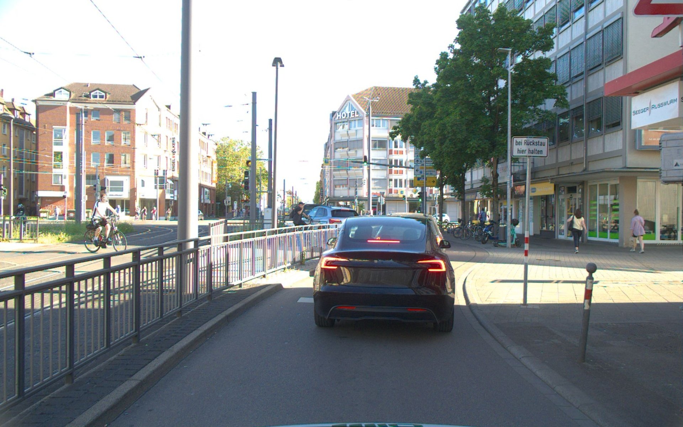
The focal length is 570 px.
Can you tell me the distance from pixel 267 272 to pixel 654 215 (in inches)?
887

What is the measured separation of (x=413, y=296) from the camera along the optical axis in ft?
22.0

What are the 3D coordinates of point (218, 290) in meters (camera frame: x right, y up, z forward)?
(-2.03, -1.22, 9.06)

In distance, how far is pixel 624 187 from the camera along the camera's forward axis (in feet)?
84.0

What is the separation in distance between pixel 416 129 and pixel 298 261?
24.9 metres

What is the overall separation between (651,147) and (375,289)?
894 inches

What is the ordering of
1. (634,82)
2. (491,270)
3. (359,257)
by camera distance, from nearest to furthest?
(359,257) < (634,82) < (491,270)

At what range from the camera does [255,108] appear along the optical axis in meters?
26.0

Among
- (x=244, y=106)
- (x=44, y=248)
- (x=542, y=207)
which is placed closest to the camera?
(x=44, y=248)

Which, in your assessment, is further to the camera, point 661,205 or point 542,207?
point 542,207

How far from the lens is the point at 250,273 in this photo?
1072 cm

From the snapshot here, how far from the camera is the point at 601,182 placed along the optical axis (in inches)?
1100

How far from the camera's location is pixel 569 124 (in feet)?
103

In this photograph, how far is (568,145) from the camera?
3162 centimetres

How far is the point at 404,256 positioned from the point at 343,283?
31.4 inches

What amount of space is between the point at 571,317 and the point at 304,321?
12.7ft

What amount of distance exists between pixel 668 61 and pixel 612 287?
5147mm

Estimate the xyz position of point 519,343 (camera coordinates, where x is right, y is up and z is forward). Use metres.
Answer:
(2.03, -1.49, 6.76)

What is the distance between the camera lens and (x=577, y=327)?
7.54m

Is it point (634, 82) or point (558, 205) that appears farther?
point (558, 205)

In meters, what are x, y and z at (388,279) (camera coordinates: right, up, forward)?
(0.49, -0.79, 6.82)

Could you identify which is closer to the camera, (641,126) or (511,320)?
(511,320)

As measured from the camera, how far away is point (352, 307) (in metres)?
6.87
